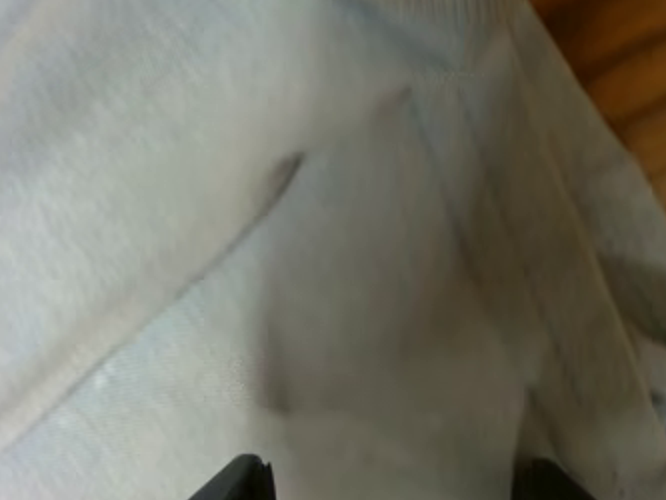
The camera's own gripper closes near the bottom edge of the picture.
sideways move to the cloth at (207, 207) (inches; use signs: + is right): -1.1
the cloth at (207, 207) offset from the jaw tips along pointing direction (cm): 2.3
